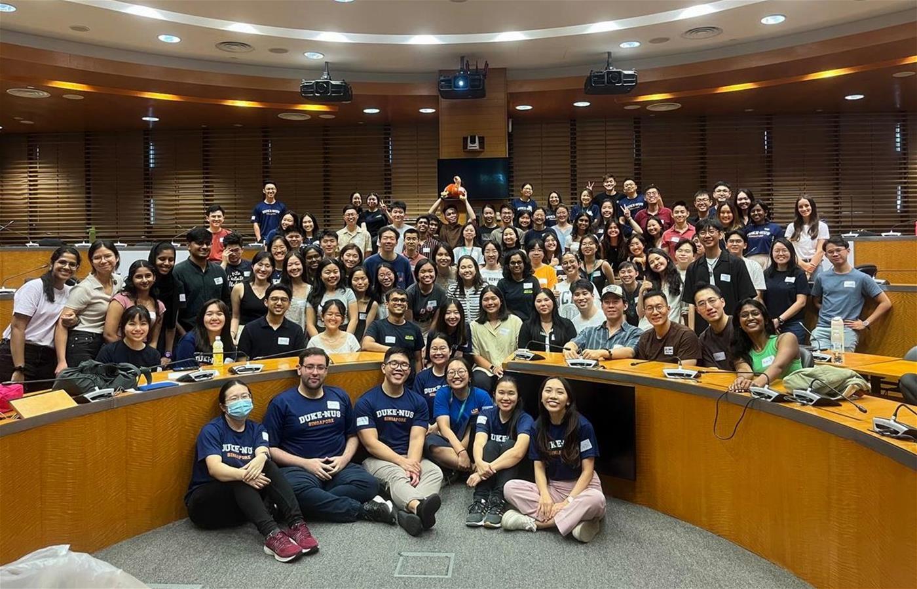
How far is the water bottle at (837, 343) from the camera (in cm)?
409.4
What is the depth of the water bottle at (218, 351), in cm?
405.1
